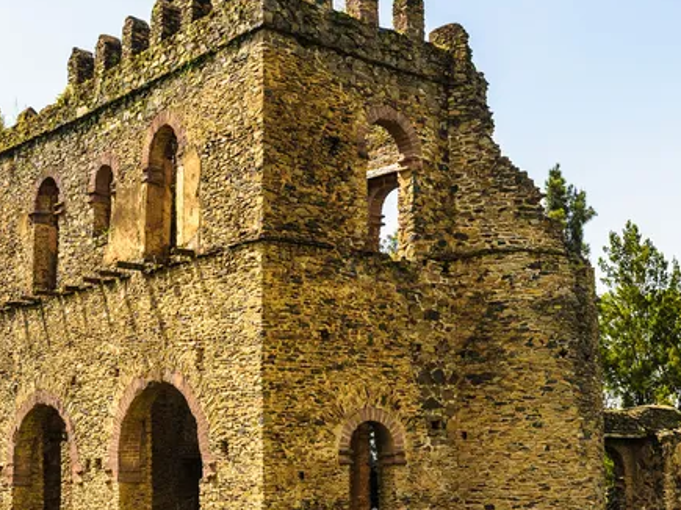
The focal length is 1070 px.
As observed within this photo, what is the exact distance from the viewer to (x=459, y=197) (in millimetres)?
18883

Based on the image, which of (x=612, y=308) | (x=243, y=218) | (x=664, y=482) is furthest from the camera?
(x=612, y=308)

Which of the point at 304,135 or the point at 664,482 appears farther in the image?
the point at 664,482

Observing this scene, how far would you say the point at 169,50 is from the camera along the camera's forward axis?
18.7 metres

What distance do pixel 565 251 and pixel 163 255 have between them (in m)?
6.98

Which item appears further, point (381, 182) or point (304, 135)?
point (381, 182)

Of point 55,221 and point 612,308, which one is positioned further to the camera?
point 612,308

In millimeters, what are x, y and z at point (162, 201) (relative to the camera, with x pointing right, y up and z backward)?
(-3178, 962, -19029)

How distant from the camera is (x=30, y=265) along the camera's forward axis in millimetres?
22111

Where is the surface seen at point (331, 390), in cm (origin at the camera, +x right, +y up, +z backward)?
(-15, -208, -1653)

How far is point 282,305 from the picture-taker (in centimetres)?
1618

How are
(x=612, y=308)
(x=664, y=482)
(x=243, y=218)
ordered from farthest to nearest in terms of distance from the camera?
(x=612, y=308), (x=664, y=482), (x=243, y=218)

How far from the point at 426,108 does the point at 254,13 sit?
381 cm

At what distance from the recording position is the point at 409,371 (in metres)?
17.7

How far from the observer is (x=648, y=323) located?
3325 cm

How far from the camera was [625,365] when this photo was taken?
1305 inches

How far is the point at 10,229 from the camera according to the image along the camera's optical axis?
23057 mm

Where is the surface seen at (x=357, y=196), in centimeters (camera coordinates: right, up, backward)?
(28, 96, -1752)

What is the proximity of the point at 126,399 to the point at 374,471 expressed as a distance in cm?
672

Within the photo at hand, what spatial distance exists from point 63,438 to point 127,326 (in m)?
5.19

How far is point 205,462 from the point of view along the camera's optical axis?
1662 centimetres

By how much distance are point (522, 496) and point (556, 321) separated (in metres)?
2.96

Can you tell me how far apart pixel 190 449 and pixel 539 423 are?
7995 millimetres
